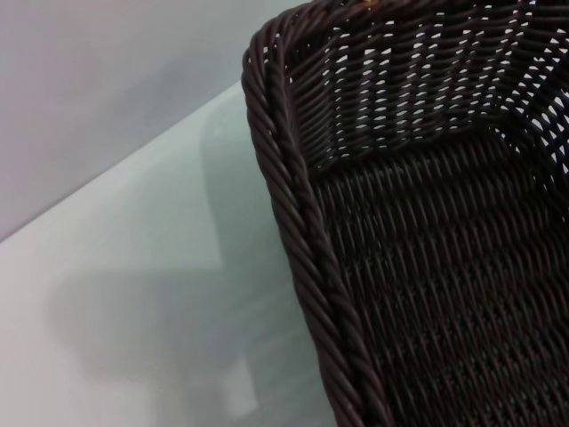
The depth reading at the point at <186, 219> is 416 millimetres.
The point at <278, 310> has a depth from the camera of 393 millimetres.
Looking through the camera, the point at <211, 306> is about 390 millimetres away.
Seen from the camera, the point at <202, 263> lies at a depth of 402 millimetres.
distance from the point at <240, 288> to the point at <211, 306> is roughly 25 millimetres
